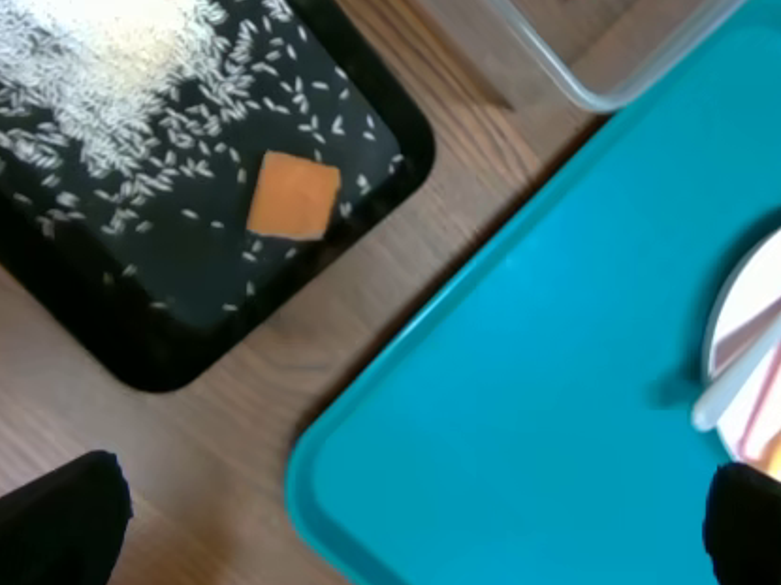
For alignment with the orange cube @ (296,181), the direction of travel is left.
The straight-line distance between the gripper tips and the black tray @ (155,339) is twenty-five centimetres.
The approach-axis offset between the TCP and the orange cube @ (296,181) is twenty-one centimetres.
